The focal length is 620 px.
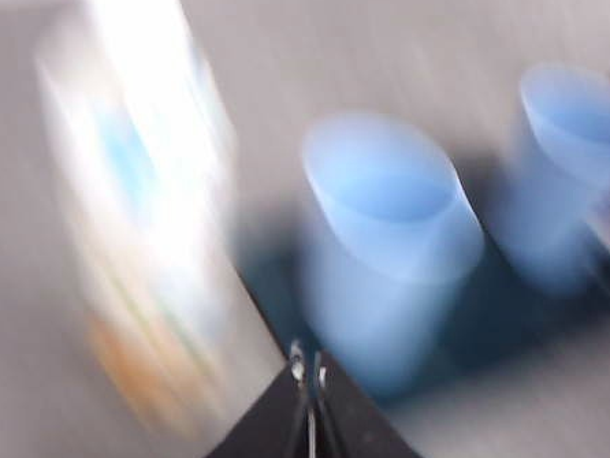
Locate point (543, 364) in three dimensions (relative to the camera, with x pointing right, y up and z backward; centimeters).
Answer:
(15.0, -8.5, -38.9)

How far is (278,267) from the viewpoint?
41.0 centimetres

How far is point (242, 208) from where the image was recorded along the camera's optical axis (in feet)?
1.479

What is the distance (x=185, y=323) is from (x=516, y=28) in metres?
0.587

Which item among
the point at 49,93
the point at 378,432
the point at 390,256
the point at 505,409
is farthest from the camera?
the point at 49,93

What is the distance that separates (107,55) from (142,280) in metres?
0.099

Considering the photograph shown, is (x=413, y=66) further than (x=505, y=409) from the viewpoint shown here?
Yes

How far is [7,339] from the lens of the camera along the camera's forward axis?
1.149 feet

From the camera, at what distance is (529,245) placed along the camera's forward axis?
0.427 m

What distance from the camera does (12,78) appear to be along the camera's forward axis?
0.517 meters

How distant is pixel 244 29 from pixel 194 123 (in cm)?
41.6

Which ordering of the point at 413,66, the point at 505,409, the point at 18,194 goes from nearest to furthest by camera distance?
1. the point at 505,409
2. the point at 18,194
3. the point at 413,66

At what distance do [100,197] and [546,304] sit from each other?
1.020 ft

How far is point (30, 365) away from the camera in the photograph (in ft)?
1.120

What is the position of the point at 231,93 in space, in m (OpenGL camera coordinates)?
(-0.065, 0.121, -0.552)

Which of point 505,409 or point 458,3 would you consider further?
point 458,3

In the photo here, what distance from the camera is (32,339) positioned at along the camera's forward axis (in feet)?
1.156

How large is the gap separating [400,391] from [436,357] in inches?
1.44

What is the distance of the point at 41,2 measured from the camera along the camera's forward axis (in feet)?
1.958

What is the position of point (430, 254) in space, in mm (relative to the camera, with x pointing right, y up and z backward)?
(61, -13, -300)

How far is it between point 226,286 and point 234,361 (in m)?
0.055

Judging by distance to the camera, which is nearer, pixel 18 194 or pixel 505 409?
pixel 505 409

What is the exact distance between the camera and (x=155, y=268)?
0.273m
